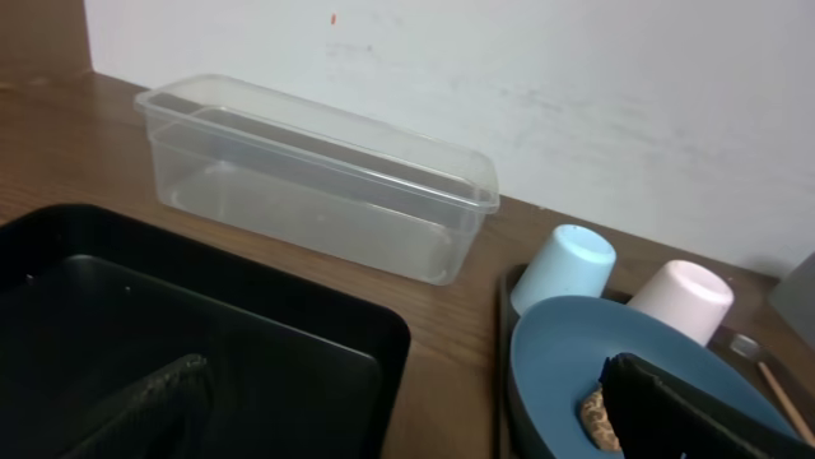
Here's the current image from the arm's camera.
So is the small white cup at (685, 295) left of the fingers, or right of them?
Right
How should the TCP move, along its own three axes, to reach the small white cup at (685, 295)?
Right 22.8 cm, down 12.5 cm and forward 21.1 cm
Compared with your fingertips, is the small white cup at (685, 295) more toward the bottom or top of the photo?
Top
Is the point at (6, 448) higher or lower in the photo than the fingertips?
Lower
